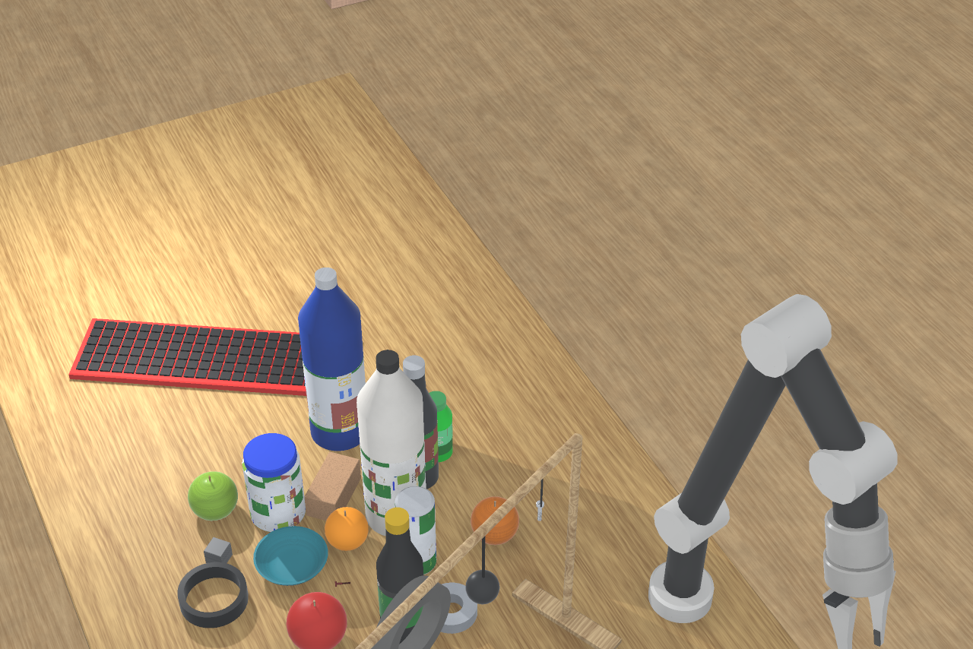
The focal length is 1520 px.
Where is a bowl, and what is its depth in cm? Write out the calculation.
Position in the image: (290, 555)
Edges: (258, 571), (323, 539)
Size in the image = √((323 − 258)² + (571 − 539)²) = 72 px
True size ≈ 9.9 cm
Distance from the camera = focal length × true size ÷ size in the image = 1520 × 9.9 ÷ 72 = 209.0 cm
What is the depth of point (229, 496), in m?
2.141
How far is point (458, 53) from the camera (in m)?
4.467
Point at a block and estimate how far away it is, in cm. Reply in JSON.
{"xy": [217, 551], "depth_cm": 209.7}
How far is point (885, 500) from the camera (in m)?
3.214
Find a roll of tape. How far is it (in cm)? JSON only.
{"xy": [426, 622], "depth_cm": 171.8}
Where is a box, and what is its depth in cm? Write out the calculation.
Position in the image: (332, 485)
Edges: (316, 517), (349, 457)
Size in the image = √((349 − 316)² + (517 − 457)²) = 68 px
True size ≈ 10.0 cm
Distance from the camera = focal length × true size ÷ size in the image = 1520 × 10.0 ÷ 68 = 223.5 cm
